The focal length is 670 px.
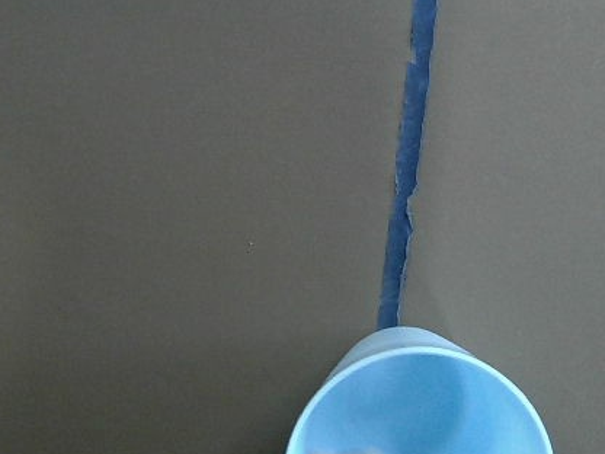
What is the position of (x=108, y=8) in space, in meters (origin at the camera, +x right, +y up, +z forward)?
(-0.079, 0.089, 0.278)

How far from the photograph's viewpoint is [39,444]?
0.290m

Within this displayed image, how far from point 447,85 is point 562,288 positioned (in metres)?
0.094

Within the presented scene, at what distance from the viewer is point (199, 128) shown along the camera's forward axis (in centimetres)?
27.6

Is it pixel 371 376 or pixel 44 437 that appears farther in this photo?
pixel 44 437

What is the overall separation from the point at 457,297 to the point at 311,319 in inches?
2.34

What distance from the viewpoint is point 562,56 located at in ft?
0.852

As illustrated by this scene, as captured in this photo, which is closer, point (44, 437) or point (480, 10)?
point (480, 10)

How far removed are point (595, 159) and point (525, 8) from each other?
0.220 feet

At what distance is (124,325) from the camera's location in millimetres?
284

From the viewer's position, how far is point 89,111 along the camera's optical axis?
0.281 m

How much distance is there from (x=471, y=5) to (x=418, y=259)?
0.105 metres

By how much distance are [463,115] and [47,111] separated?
0.555ft

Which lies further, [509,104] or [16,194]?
[16,194]

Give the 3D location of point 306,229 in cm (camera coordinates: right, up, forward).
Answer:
(0.2, -0.1, 27.4)

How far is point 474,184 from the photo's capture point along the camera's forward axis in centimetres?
26.6

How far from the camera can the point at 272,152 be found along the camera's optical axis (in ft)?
0.898

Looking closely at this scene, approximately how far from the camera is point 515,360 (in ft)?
0.879

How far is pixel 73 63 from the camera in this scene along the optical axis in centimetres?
28.0

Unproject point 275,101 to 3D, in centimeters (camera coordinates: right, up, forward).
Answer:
(-1.1, 5.1, 27.3)

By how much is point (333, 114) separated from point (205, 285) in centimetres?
8.7
